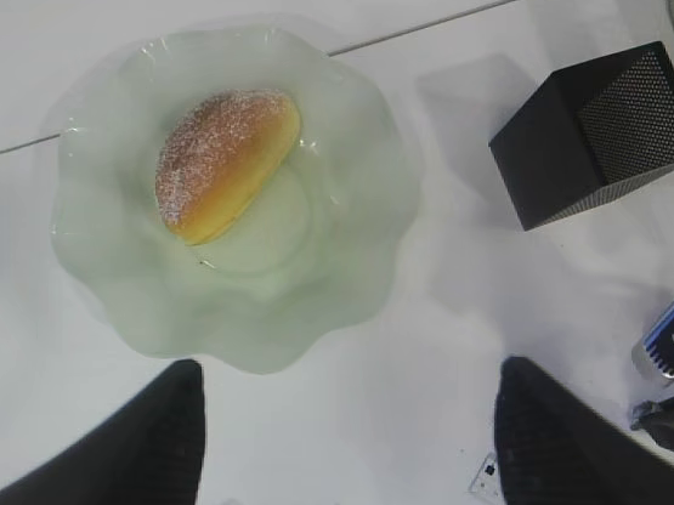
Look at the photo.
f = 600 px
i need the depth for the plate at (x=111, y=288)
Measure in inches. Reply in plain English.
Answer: The plate at (x=111, y=288) sits 14 in from the camera.
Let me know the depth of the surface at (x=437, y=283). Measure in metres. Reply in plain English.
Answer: Along the camera's viewing axis, the surface at (x=437, y=283) is 0.42 m out.
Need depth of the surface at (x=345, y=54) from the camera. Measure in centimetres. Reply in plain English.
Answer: Measured from the camera, the surface at (x=345, y=54) is 44 cm away.
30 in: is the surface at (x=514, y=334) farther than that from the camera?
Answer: No
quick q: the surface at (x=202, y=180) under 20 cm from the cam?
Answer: No
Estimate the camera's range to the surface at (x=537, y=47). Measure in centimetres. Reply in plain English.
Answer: The surface at (x=537, y=47) has a depth from the camera of 46 cm.
